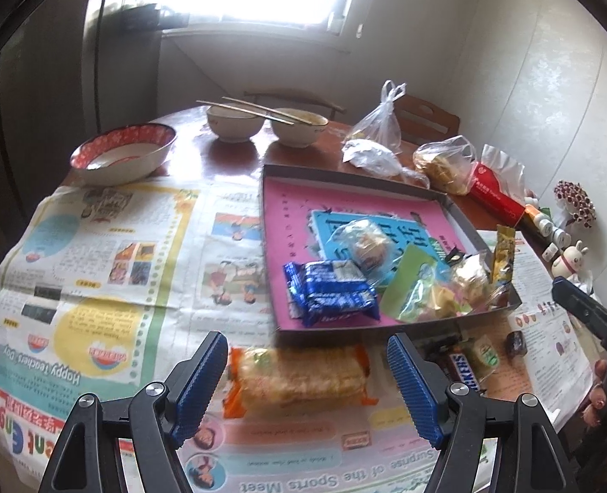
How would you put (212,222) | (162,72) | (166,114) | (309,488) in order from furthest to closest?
(166,114) → (162,72) → (212,222) → (309,488)

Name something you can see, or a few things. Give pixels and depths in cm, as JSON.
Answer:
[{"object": "cracker pack", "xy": [296, 377], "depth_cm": 15.2}, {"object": "blue biscuit pack", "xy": [330, 292], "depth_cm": 19.8}, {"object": "newspaper", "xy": [103, 252], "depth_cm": 20.9}, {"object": "tray", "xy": [463, 218], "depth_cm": 35.3}]

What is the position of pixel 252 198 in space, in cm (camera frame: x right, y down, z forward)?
(-6.4, -6.1, 32.6)

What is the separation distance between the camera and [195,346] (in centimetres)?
17.2

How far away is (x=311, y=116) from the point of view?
507 millimetres

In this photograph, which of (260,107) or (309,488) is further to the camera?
(260,107)

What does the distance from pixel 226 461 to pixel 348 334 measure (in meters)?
0.122

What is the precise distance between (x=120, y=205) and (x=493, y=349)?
0.456m

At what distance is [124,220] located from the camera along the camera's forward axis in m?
0.250

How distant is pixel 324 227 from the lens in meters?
0.295

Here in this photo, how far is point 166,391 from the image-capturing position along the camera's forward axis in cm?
6.7

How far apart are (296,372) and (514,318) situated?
32.5 cm

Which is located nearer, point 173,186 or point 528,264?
point 173,186

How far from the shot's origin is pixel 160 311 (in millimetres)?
185

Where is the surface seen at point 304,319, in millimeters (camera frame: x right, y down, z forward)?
(1, 53, 183)

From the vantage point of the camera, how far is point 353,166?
47.9 cm

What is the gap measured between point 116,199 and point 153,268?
14.4 centimetres

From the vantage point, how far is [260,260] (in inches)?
9.88
